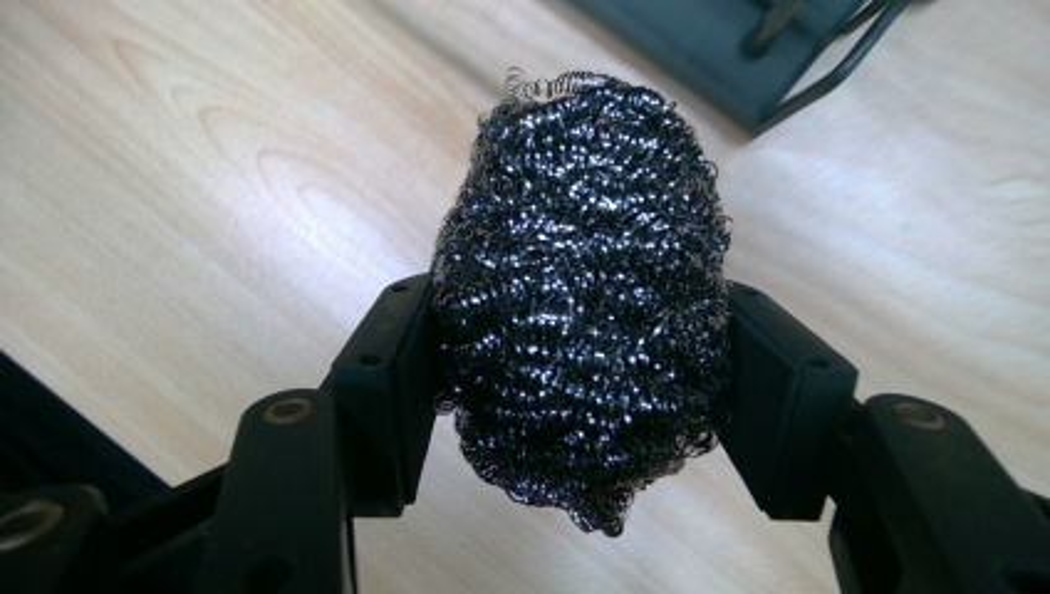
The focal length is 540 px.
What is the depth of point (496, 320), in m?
0.07
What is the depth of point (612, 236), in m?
0.07
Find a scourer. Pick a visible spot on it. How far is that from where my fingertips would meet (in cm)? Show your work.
Where the fingertips would meet: at (566, 328), depth ≈ 11.2 cm
Scourer: at (580, 303), depth ≈ 7.1 cm
Forward = object depth − fingertip depth = 7.1 − 11.2 = -4.1 cm
Right of the fingertips ≈ -0.1 cm
Down from the fingertips ≈ -0.6 cm
Distance = √(forward² + right² + down²) = √((-4.1)² + (-0.1)² + (-0.6)²) = 4.1 cm
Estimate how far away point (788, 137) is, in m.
0.19
